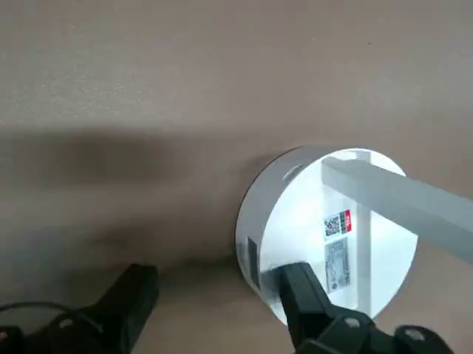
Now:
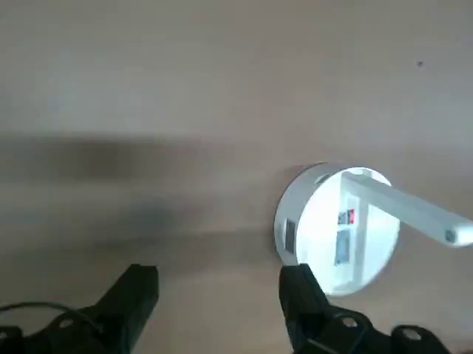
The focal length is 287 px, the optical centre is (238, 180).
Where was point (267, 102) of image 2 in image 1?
[200, 67]
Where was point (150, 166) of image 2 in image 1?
[20, 180]
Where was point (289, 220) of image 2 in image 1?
[250, 240]
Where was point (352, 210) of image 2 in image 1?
[348, 212]
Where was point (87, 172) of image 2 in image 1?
out of view
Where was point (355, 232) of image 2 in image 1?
[356, 243]
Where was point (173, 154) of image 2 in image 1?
[56, 159]
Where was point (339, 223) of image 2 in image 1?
[328, 233]
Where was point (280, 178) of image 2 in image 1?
[237, 177]
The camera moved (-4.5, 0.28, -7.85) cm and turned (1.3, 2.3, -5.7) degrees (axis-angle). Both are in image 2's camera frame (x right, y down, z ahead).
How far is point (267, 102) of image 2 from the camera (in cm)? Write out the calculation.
Same point in image 1: (200, 67)
Lens distortion: small
With the camera's turn undone = (200, 67) rotated by (-1.3, -2.3, 5.7) degrees = (200, 70)
Parallax in x = 200 - 267 = -67 px
Pixels from centre = 200 - 238 = -38 px
Depth = (focal length × move right - pixels from centre × move ahead) / parallax = (287 × (-4.5) - (-38) × (-7.85)) / (-67) = (-1291.5 - 298.3) / (-67) = -1589.8 / (-67) = 23.7 cm
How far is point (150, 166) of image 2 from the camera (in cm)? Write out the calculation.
Same point in image 1: (20, 180)
Lens distortion: small
With the camera's turn undone = (20, 180) rotated by (-1.3, -2.3, 5.7) degrees = (2, 164)
Parallax in x = 2 - 150 = -148 px
Pixels from centre = 2 - 238 = -236 px
Depth = (focal length × move right - pixels from centre × move ahead) / parallax = (287 × (-4.5) - (-236) × (-7.85)) / (-148) = (-1291.5 - 1852.6) / (-148) = -3144.1 / (-148) = 21.2 cm
